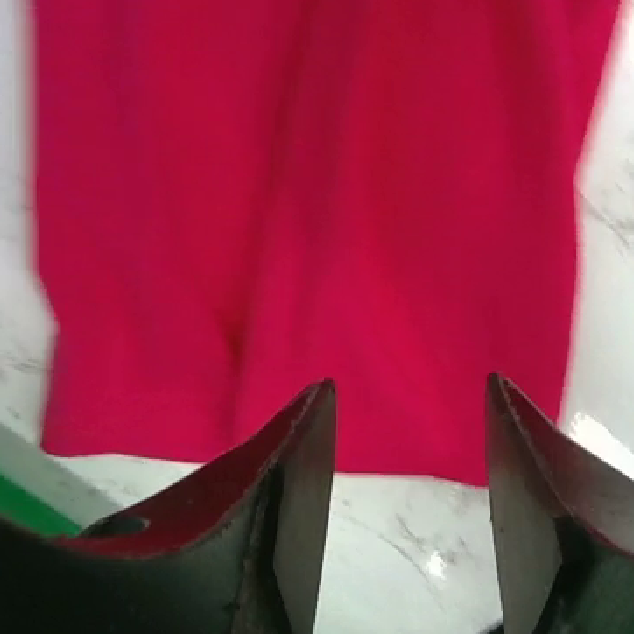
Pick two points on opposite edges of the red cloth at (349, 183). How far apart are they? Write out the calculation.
Physical span ≈ 20.1 cm
Endpoints: (35, 183), (571, 183)
Span in the image = 571 - 35 = 536 px
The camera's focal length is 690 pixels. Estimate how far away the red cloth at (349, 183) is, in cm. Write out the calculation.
Distance = focal length × physical span / span in the image = 690 × 20.1 / 536 = 25.9 cm
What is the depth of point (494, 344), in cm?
29.2
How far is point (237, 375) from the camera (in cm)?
28.9
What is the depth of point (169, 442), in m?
0.30
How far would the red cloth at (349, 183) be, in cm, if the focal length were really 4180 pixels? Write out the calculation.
Distance = focal length × physical span / span in the image = 4180 × 20.1 / 536 = 156.8 cm
